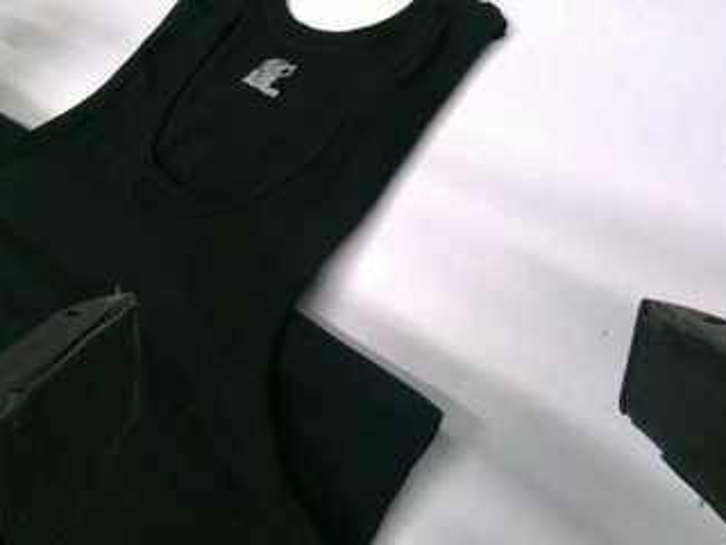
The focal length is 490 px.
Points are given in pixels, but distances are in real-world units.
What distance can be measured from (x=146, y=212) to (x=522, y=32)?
0.667ft

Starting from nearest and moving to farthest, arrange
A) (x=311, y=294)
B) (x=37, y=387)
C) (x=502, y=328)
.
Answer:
(x=37, y=387), (x=502, y=328), (x=311, y=294)

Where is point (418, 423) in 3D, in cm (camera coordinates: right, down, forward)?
(1.8, 5.1, 16.7)

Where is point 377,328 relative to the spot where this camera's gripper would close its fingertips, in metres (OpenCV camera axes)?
(0.004, 0.015, 0.076)

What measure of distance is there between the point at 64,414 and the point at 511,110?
0.679 ft

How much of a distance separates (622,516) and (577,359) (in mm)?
46

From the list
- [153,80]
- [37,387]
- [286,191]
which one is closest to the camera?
[37,387]

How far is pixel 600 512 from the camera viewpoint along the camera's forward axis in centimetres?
14.6

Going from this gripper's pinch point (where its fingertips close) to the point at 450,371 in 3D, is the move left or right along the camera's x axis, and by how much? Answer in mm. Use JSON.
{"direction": "right", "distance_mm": 29}

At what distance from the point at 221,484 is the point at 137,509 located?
35 millimetres

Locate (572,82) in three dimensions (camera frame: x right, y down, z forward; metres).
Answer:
(0.090, -0.081, 0.216)

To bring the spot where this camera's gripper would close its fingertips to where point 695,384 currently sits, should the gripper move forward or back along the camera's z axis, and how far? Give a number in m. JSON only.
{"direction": "back", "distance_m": 0.036}

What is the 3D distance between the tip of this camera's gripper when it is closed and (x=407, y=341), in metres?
0.075

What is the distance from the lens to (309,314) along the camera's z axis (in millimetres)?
199

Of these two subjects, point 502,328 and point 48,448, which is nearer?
point 48,448

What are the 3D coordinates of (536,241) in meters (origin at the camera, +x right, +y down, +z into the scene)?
(0.064, -0.011, 0.188)

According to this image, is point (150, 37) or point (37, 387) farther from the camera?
point (150, 37)

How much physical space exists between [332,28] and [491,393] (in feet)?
0.709

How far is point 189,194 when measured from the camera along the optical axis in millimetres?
243

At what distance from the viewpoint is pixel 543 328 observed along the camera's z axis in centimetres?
17.4

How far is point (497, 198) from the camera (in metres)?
0.201

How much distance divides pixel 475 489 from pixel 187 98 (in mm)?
249

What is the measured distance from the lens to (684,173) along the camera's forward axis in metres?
0.185

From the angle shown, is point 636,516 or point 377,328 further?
point 377,328

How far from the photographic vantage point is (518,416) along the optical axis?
0.163 metres

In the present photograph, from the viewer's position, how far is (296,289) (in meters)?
0.201

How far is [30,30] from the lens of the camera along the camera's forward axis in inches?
15.14
